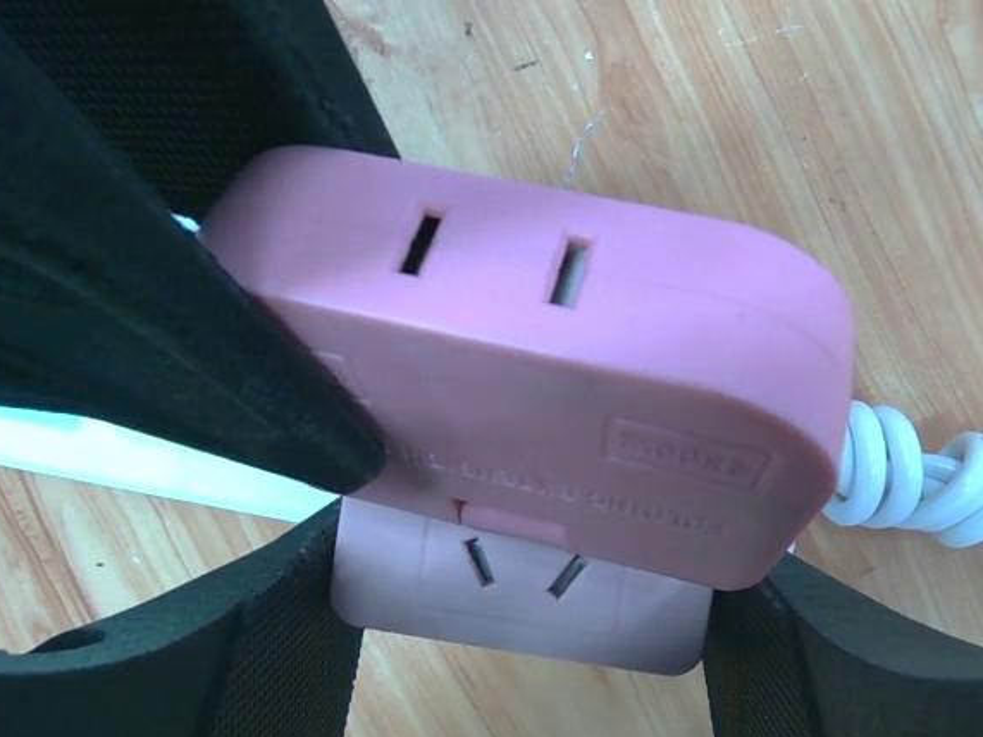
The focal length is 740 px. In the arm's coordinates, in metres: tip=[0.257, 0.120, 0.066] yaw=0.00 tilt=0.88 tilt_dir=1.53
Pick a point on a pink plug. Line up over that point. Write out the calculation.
Pink plug: pixel (587, 345)
Where the gripper would land: (533, 506)
Offset right in the image ≈ 0.002 m
Offset up in the image ≈ 0.023 m
Image right, in the arm's axes = (cos(yaw), sin(yaw)) = (cos(0.00), sin(0.00)) = (1.000, 0.000)
Image up, in the arm's axes = (-sin(yaw), cos(yaw)) = (0.000, 1.000)
Move = offset right × image right + offset up × image up = 0.002 × (1.000, 0.000) + 0.023 × (0.000, 1.000) = (0.002, 0.023) m
New position = tip + move = (0.257, 0.120) + (0.002, 0.023) = (0.259, 0.143) m
Length of the move = √(0.002² + 0.023²) = 0.023 m
Lined up already (within 0.02 m)? 0.023 ≥ 0.02, so no
